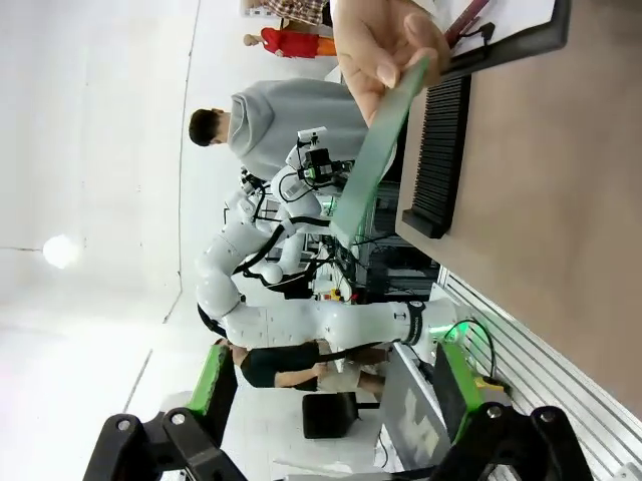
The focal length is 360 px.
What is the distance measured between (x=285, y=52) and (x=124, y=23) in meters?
2.49

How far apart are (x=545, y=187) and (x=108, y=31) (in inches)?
219.38

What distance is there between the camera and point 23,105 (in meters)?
3.74

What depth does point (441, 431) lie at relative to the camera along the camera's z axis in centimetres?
88.8

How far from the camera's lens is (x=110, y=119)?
14.104 feet

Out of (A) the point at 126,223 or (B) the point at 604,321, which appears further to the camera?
(A) the point at 126,223

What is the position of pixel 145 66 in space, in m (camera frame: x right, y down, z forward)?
(-2.442, -2.517, 4.162)

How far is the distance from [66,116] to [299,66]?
3.49 metres

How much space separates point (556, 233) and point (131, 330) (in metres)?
4.80

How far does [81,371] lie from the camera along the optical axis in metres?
3.28

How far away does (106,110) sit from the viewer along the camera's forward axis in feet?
13.90

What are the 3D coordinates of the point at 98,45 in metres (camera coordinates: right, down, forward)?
(-3.156, -2.863, 3.838)

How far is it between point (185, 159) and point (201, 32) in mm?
1842

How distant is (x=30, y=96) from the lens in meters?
3.75

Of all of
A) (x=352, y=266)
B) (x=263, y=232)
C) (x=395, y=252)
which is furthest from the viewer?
(x=395, y=252)

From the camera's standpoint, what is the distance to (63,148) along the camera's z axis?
420.5 cm

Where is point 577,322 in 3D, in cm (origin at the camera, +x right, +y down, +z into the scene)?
(35.3, 10.3, 40.5)

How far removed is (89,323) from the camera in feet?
13.47

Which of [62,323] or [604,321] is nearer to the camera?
[604,321]

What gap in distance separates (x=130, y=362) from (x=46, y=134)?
354.1cm

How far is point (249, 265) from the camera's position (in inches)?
40.86

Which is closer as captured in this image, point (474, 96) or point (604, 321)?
point (604, 321)

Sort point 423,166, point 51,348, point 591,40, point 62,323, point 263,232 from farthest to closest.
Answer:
point 62,323 > point 51,348 > point 263,232 > point 423,166 > point 591,40
